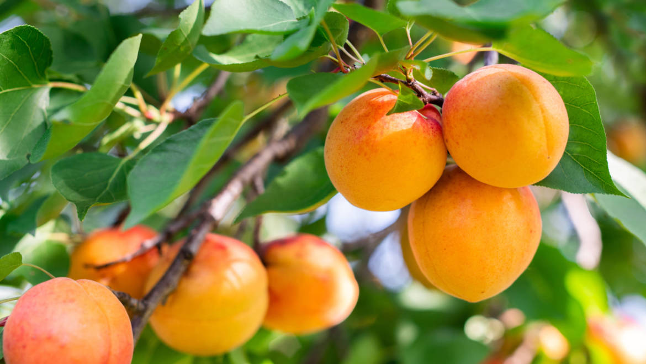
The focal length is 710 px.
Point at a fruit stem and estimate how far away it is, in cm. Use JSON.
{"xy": [459, 53], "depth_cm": 23.9}
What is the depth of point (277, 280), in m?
0.353
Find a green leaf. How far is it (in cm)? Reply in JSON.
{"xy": [90, 104], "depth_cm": 23.5}
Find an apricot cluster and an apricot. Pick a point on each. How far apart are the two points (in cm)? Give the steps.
Apricot cluster: pixel (470, 190), depth: about 25.9 cm
Apricot: pixel (473, 235), depth: about 25.5 cm
Offset across the image: about 1.6 cm
Depth offset = 25.9 - 25.5 = 0.4 cm
Distance = sqrt(offset across the image^2 + depth offset^2) = sqrt(1.6^2 + 0.4^2) = 1.6 cm
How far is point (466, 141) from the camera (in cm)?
23.8
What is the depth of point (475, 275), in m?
0.258
